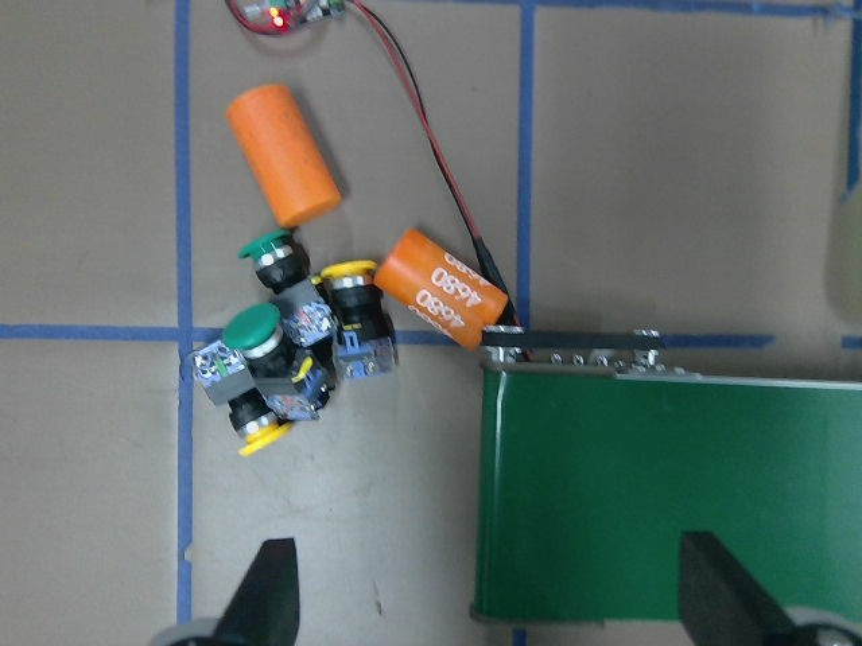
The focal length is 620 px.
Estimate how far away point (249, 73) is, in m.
0.434
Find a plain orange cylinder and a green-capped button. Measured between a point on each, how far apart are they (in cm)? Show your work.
Plain orange cylinder: at (264, 117), depth ≈ 39.2 cm
Green-capped button: at (252, 326), depth ≈ 38.0 cm
Difference in the image plane ≈ 13.1 cm
Depth difference = 39.2 - 38.0 = 1.2 cm
Distance = √(difference in the image plane² + depth difference²) = √(13.1² + 1.2²) = 13.2 cm
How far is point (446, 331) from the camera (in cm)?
41.7
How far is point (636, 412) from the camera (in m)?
0.382
